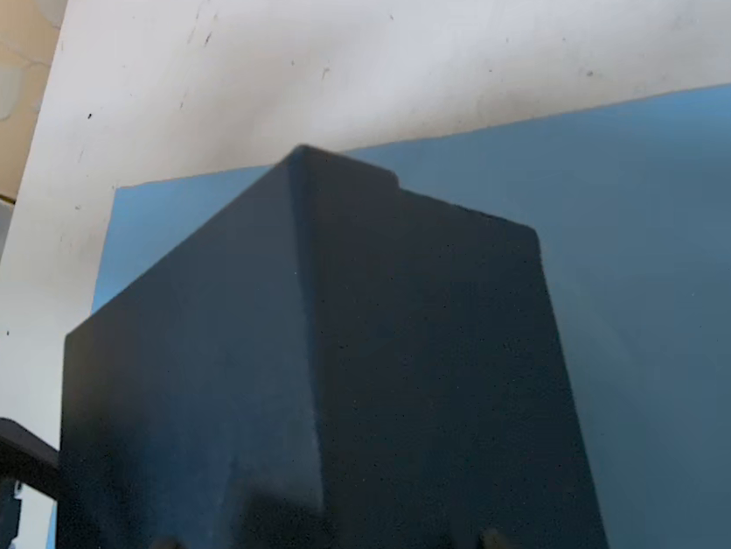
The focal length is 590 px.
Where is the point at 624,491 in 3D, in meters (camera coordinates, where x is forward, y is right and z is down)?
(0.162, 0.067, 0.052)

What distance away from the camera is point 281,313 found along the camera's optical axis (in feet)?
0.337

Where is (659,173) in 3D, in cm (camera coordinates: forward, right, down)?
(16.8, 8.2, -2.7)

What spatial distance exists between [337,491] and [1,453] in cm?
15.6

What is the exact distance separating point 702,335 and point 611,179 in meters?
0.047

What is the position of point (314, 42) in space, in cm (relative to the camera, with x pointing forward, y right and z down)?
(28.5, -2.6, -10.9)

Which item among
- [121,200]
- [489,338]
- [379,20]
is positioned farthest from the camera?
[121,200]

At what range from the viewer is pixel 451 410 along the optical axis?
0.109 metres

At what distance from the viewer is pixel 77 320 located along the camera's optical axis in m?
0.415

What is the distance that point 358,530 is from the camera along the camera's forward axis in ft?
0.292

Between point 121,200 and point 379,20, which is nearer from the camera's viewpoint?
point 379,20

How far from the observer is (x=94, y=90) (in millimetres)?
479

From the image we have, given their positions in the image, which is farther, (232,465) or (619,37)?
(619,37)

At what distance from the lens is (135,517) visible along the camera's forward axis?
138mm

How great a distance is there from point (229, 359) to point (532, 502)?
0.209ft

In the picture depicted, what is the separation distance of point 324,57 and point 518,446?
0.210 meters

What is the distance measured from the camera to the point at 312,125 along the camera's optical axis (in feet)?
0.900

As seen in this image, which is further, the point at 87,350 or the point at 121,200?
the point at 121,200

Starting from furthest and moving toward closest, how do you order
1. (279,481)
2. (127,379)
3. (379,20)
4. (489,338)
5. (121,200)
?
1. (121,200)
2. (379,20)
3. (127,379)
4. (489,338)
5. (279,481)

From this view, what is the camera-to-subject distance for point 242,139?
31.2cm

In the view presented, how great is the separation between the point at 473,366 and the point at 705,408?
7.4 centimetres

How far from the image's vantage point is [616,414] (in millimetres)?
166
